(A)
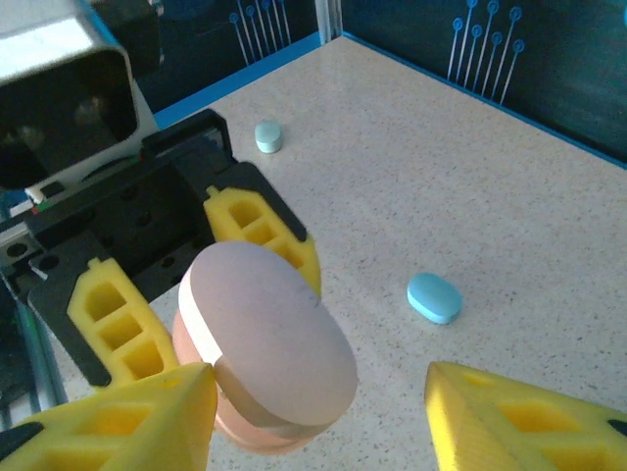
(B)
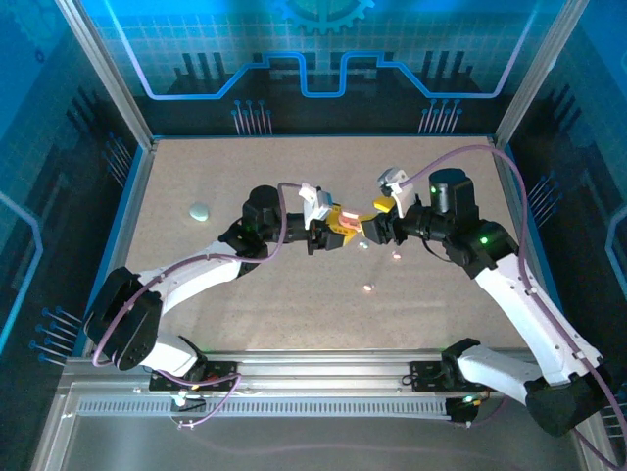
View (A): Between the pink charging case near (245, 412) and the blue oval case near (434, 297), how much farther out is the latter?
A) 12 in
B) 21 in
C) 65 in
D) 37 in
A) 12 in
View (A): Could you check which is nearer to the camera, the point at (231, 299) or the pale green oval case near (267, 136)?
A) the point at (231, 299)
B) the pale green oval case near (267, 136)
A) the point at (231, 299)
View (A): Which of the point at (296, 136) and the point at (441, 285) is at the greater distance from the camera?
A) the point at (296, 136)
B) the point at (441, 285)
A) the point at (296, 136)
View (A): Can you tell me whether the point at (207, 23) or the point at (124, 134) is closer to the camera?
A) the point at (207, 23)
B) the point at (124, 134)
B) the point at (124, 134)
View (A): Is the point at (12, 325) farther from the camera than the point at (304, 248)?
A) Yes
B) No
A) Yes
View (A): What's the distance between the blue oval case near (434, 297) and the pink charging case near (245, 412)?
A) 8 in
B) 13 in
B) 13 in
